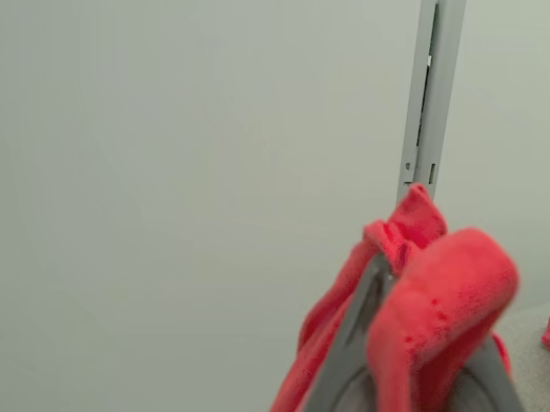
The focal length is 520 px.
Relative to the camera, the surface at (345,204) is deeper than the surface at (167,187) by 4.8 inches.
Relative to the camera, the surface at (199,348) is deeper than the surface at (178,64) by 4.3 inches.
